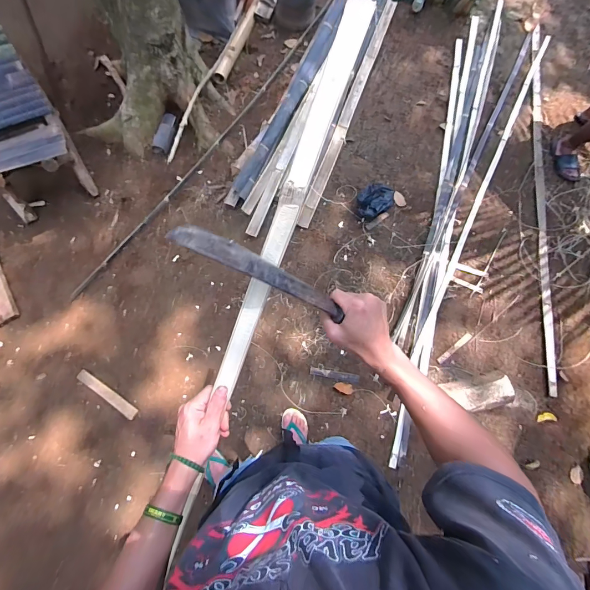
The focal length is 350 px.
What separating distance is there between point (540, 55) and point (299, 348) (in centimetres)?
229.6

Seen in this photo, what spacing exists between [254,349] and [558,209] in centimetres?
168.9

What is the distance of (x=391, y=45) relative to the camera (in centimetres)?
209.6

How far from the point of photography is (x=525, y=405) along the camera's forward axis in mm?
1440

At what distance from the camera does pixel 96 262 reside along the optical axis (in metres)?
1.734

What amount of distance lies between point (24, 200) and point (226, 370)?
6.268 ft

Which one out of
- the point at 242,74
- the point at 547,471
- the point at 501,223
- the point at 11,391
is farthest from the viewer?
the point at 242,74

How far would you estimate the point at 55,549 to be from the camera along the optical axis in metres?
1.325

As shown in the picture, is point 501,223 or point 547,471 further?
point 501,223

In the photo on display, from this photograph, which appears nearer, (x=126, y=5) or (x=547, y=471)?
(x=547, y=471)

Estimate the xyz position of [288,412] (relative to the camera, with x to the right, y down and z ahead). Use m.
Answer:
(-0.029, 0.485, 1.437)

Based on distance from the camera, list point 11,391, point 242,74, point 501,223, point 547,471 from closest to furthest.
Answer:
point 547,471 < point 11,391 < point 501,223 < point 242,74

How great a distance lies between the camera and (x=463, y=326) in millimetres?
1574

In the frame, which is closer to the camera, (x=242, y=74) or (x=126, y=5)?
(x=126, y=5)

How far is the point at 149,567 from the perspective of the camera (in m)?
0.431

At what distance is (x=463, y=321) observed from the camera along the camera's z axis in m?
1.584

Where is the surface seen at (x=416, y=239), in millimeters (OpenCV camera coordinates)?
(591, -269, 1694)

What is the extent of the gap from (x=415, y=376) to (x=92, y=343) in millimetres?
1558

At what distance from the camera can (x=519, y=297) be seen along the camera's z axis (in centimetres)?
161.1

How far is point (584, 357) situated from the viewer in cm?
149.8

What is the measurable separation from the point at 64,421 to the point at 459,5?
3.120m

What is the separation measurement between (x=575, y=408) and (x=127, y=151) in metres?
2.488

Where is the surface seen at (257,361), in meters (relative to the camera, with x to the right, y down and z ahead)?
(-0.167, 0.294, 1.528)
